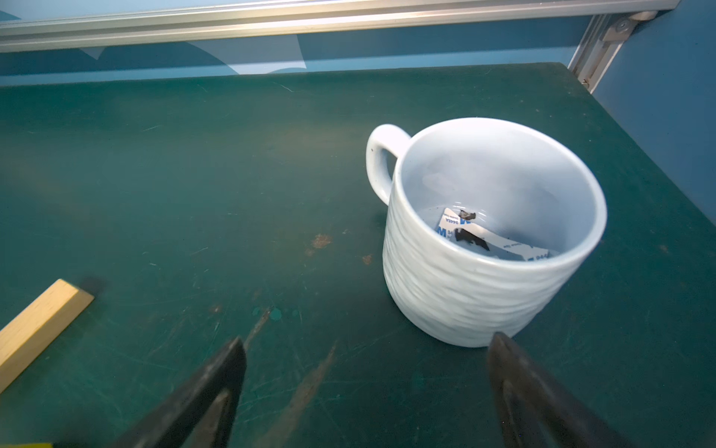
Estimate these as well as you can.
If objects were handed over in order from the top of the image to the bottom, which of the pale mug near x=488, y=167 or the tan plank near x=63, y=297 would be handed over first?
the pale mug
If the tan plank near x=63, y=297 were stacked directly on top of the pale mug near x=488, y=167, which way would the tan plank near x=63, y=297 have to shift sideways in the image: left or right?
right
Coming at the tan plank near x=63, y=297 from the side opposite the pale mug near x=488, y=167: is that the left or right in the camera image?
left
